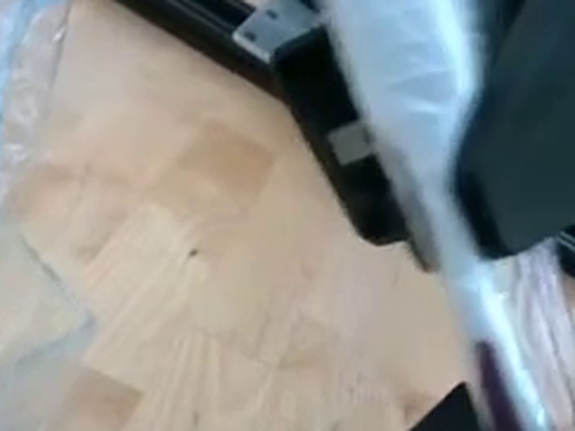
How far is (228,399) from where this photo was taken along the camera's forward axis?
0.331 meters

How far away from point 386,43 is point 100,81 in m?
0.396

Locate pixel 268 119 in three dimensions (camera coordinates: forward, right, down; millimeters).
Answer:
(521, -9, -62)

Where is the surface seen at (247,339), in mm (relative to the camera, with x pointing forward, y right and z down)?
(361, -17, 57)

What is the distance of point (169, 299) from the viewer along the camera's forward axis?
1.185 ft

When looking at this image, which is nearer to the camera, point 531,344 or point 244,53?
point 531,344

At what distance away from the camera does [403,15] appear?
0.289 feet

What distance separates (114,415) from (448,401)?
0.231m

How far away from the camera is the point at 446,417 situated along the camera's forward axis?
89 mm

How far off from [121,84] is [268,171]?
94 mm

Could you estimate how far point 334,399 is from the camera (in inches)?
14.02

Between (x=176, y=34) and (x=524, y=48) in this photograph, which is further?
(x=176, y=34)

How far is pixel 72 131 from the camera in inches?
16.59

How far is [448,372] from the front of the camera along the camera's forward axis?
0.407 metres

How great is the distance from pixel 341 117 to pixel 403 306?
0.255 metres

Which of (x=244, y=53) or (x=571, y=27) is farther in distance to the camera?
(x=244, y=53)

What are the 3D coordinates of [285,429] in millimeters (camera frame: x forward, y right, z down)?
(330, 0, 91)

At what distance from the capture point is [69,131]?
420 millimetres

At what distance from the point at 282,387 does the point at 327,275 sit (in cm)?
9.1

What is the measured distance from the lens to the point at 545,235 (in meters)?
0.086

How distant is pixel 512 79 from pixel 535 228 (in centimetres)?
1.8

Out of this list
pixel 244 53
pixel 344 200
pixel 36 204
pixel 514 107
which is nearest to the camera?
pixel 514 107

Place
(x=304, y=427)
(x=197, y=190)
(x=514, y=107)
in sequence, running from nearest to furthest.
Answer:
(x=514, y=107), (x=304, y=427), (x=197, y=190)
